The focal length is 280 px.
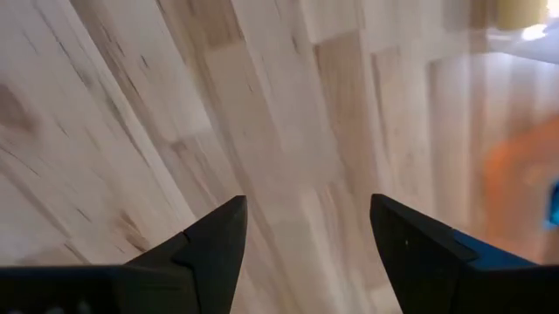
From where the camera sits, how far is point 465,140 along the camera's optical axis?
27.9cm

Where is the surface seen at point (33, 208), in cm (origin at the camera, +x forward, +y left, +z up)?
(19.9, 17.8, -3.6)

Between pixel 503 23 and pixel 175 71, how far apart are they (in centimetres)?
26.8

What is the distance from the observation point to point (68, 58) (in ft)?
0.56

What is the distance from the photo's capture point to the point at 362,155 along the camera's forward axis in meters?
0.25

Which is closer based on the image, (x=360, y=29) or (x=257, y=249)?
(x=360, y=29)

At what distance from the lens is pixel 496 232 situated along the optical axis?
1.156 feet

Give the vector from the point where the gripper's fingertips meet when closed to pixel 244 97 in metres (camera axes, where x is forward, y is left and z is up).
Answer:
(0.098, 0.040, 0.063)

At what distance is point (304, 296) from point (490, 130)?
26.0 cm

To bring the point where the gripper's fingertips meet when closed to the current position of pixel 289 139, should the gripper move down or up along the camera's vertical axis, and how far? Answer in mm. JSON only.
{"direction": "up", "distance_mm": 33}

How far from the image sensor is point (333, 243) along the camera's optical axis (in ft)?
0.94

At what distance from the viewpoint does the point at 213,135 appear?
212 mm

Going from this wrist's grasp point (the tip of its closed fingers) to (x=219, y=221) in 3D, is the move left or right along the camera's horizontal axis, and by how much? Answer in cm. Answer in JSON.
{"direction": "left", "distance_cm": 2.9}

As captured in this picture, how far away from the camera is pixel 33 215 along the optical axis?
0.20 m

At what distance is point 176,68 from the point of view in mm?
188

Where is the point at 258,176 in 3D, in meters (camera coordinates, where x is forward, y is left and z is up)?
(0.236, 0.021, -0.016)

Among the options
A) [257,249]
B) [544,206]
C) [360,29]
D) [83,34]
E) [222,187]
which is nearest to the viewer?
[83,34]

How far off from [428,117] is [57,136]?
0.955ft

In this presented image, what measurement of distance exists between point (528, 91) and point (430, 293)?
30.6 centimetres

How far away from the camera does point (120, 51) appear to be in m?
0.18

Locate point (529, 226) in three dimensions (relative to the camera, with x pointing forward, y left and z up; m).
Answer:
(0.364, -0.319, -0.089)

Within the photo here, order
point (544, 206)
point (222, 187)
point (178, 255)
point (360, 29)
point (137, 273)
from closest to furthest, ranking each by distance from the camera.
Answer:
point (137, 273) < point (178, 255) < point (360, 29) < point (222, 187) < point (544, 206)

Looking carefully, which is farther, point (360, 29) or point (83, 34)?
point (360, 29)

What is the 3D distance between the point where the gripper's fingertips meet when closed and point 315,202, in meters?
0.15

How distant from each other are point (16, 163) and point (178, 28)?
14.0 centimetres

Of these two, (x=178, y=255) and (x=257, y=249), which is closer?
(x=178, y=255)

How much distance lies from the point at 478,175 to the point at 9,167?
1.343 ft
